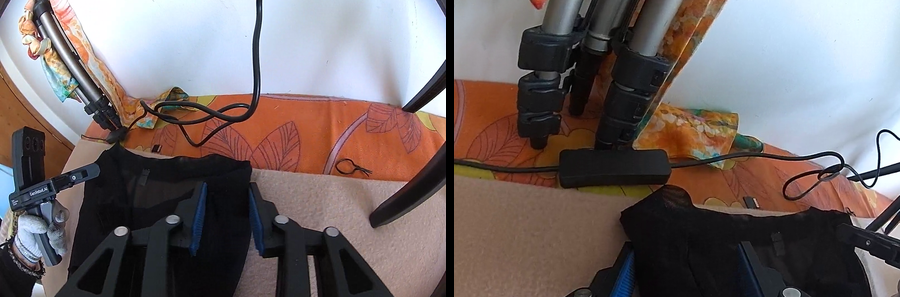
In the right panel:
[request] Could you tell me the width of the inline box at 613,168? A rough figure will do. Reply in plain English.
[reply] Roughly 2 cm.
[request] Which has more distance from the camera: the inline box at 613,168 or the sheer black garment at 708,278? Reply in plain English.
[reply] The inline box.
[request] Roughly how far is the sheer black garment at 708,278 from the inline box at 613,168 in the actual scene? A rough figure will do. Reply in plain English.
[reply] ~8 cm
